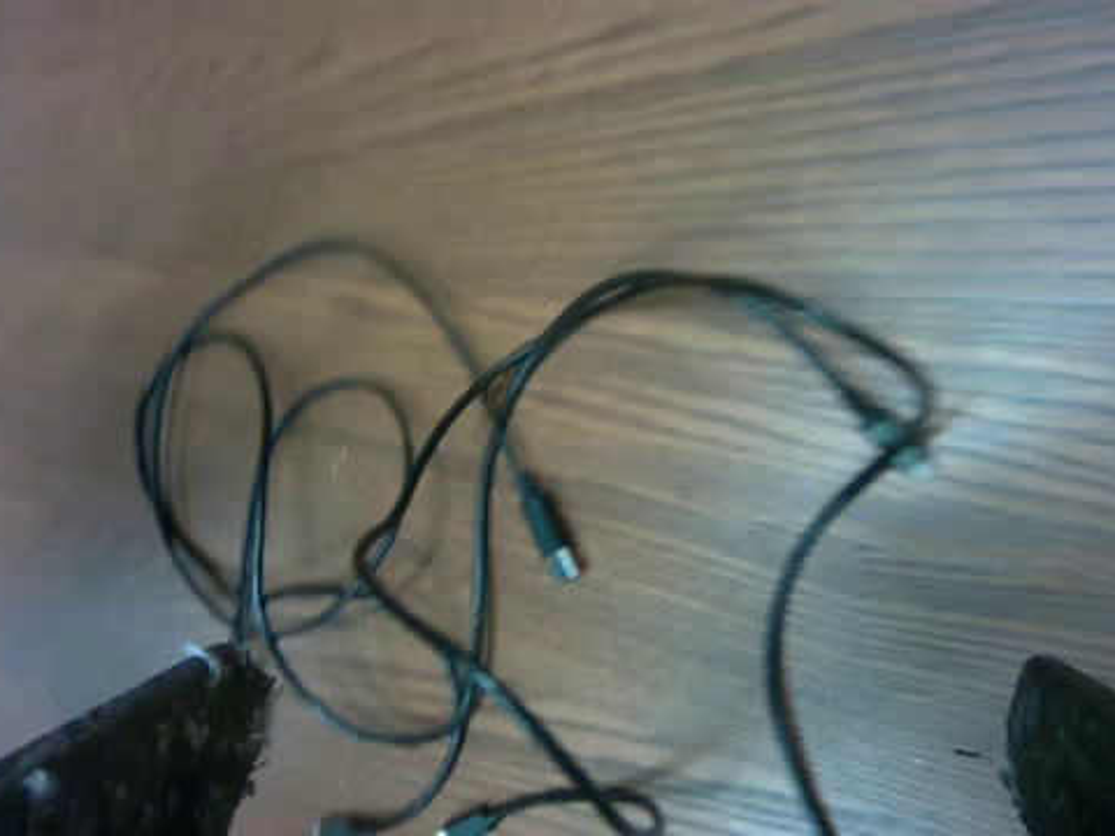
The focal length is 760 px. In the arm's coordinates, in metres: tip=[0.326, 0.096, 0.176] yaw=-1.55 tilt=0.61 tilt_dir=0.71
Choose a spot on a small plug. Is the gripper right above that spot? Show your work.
Small plug: pixel (544, 519)
Spot straight below the gripper: (866, 526)
Gap right in the image ≈ -0.129 m
Gap up in the image ≈ -0.002 m
Image right, in the arm's axes = (cos(yaw), sin(yaw)) = (cos(-1.55), sin(-1.55)) = (0.021, -1.000)
Image up, in the arm's axes = (-sin(yaw), cos(yaw)) = (1.000, 0.021)
Move = gap right * image right + gap up * image up = -0.129 * (0.021, -1.000) + (-0.002) * (1.000, 0.021) = (-0.005, 0.129) m
New position = tip + move = (0.326, 0.096) + (-0.005, 0.129) = (0.321, 0.225) m
Length of the move = sqrt((-0.005)^2 + 0.129^2) = 0.129 m
Lined up (within 0.02 m)? 0.129 >= 0.02, so no
